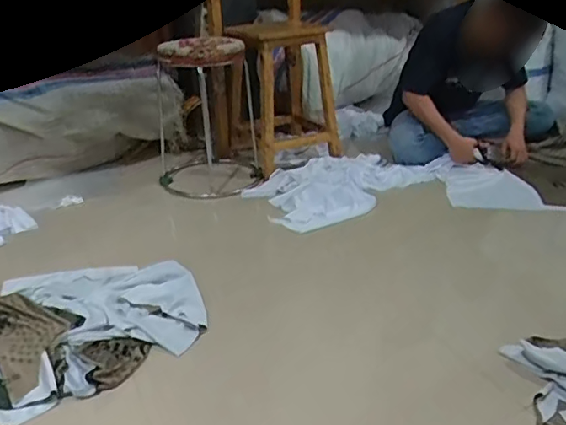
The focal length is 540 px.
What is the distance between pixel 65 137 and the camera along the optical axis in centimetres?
167.9

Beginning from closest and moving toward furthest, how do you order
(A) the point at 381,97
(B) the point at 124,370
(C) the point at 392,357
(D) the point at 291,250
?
1. (B) the point at 124,370
2. (C) the point at 392,357
3. (D) the point at 291,250
4. (A) the point at 381,97

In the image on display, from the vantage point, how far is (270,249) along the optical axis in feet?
5.276

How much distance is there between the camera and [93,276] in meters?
1.307

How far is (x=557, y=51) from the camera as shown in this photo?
1.599 meters

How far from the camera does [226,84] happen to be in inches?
70.01

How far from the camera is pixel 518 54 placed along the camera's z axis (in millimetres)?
1302

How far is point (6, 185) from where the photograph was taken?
1738 mm

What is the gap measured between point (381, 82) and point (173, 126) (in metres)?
0.825

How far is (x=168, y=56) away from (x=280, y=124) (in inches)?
21.47

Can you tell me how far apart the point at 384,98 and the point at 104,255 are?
4.083 ft

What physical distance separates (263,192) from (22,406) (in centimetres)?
90.6

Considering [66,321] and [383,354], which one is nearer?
[66,321]

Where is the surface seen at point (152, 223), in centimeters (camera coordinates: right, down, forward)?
(-40.7, 3.3, 167.7)

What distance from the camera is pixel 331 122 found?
170.6cm

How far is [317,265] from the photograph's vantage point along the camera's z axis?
4.948ft

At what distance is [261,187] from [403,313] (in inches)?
22.83

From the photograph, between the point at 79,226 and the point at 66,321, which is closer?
the point at 66,321

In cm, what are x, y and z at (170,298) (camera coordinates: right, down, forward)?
(-25.0, 19.2, 119.0)

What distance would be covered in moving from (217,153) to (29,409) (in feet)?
3.684

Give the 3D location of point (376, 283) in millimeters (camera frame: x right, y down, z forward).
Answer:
(256, 196, 1475)

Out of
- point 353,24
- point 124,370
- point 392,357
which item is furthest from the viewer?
point 353,24

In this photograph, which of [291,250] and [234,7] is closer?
[291,250]
